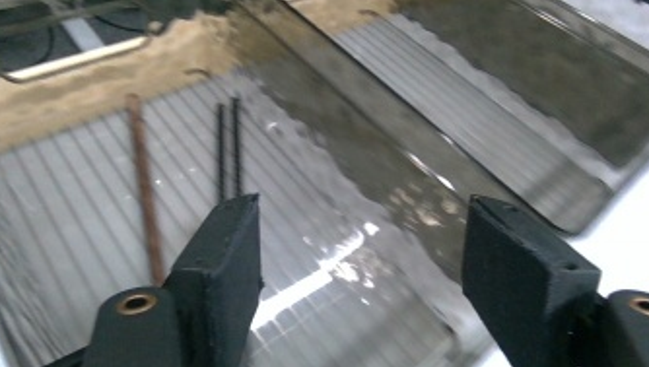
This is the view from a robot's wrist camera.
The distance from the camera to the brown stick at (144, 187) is 9.4 inches.
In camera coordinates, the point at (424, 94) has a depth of 13.0 inches.
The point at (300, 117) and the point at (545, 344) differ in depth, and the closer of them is the point at (545, 344).
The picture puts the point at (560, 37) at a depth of 11.4 inches.
